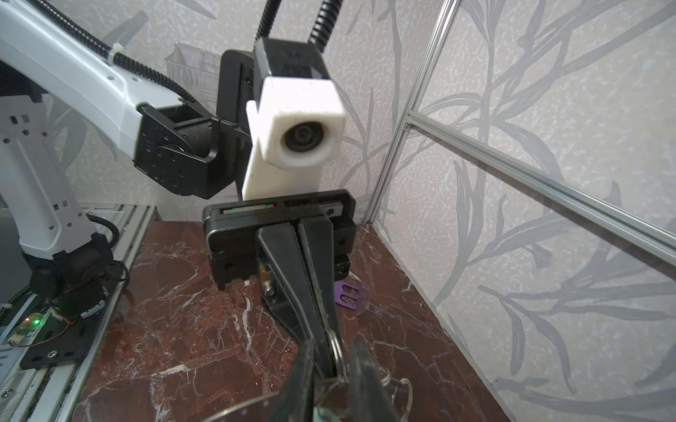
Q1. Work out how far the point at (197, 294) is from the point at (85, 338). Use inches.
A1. The distance is about 6.8 in.

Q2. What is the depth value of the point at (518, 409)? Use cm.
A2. Close to 48.8 cm.

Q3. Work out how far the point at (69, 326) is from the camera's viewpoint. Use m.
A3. About 0.393 m.

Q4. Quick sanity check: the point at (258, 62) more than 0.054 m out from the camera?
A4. yep

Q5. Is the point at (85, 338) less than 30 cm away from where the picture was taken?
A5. nope

